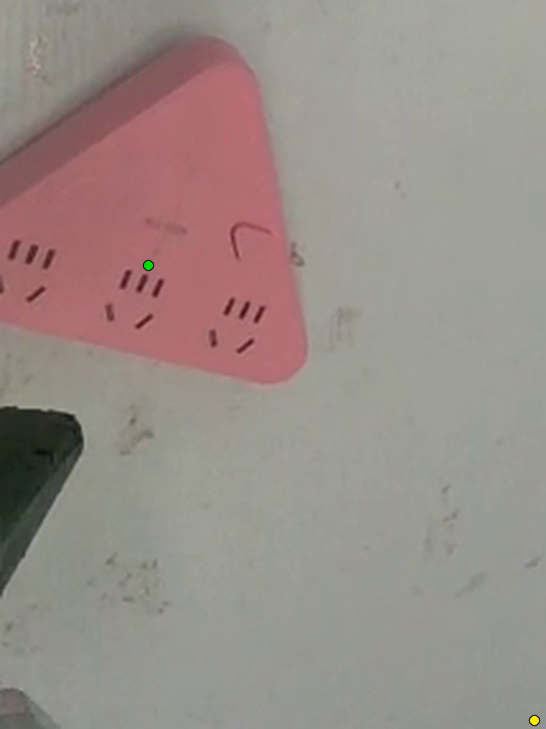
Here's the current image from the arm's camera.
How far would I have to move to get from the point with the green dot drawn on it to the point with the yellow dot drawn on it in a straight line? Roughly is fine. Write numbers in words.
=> Thirty-four centimetres
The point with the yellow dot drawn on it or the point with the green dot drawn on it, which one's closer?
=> The point with the green dot drawn on it
